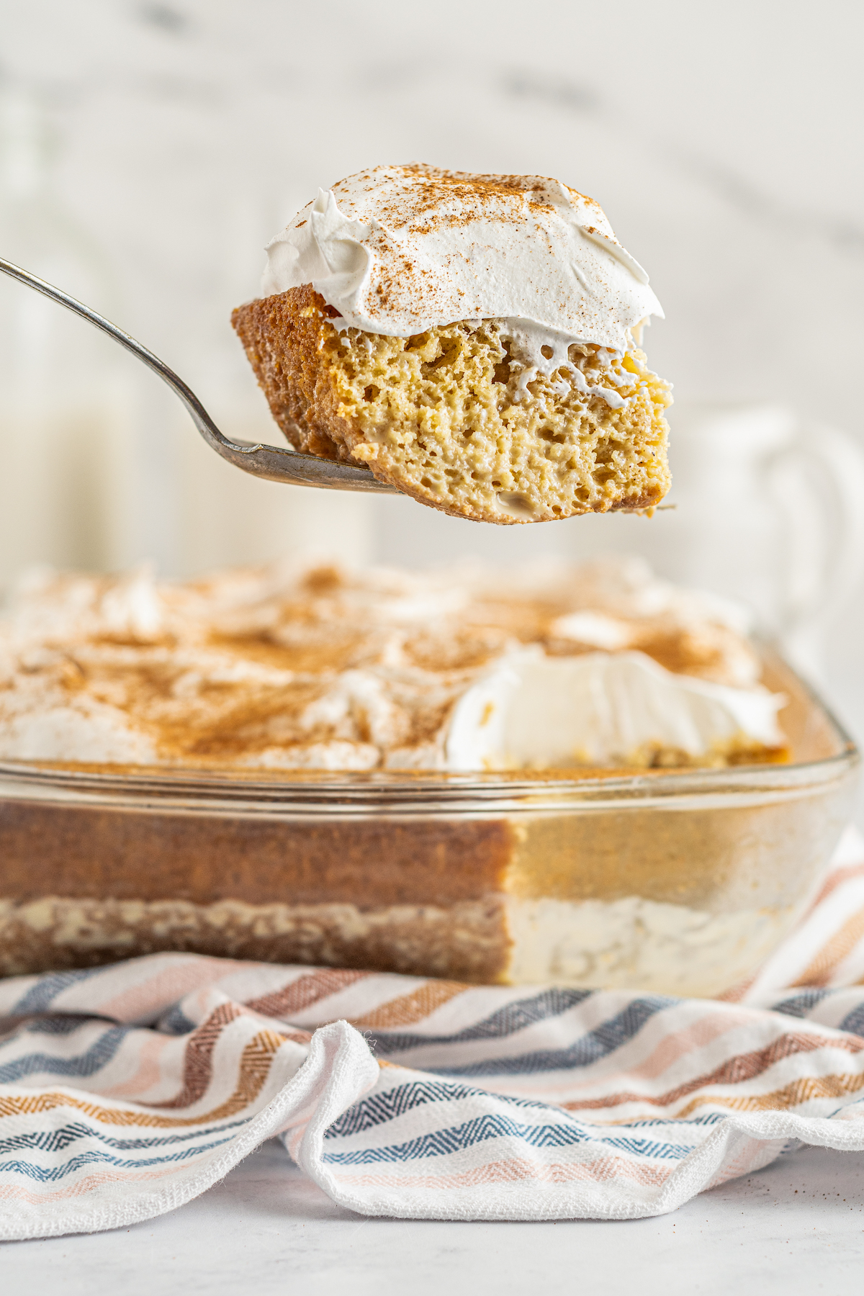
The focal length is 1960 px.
Query: Give your best guess for how wide the cake slice on server near (465,343) is. No need to be exact. Answer in a sentence.
Result: The real-world width of the cake slice on server near (465,343) is close to 7 cm.
Query: The cake slice on server near (465,343) is how far from the camera? No need to be exact. Answer in a sentence.
Result: Relative to the camera, the cake slice on server near (465,343) sits at a depth of 32 cm.
Query: Estimate the camera's range to the whipped cream swirl near (464,261). No need to be exact. Answer in a sentence.
Result: By my estimate, the whipped cream swirl near (464,261) is 32 cm from the camera.
